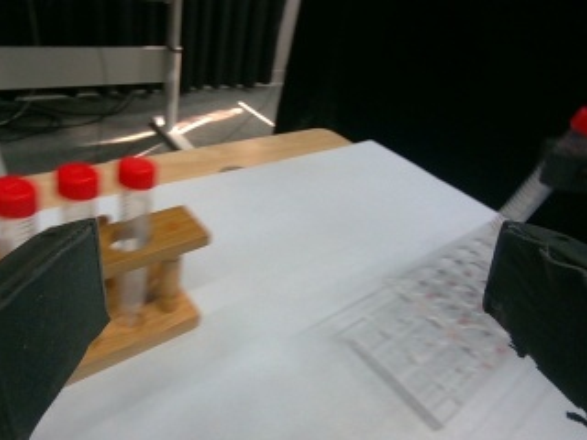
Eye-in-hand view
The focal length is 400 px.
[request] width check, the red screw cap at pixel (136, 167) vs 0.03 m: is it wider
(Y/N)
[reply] N
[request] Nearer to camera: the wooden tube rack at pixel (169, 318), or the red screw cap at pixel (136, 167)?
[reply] The red screw cap is closer.
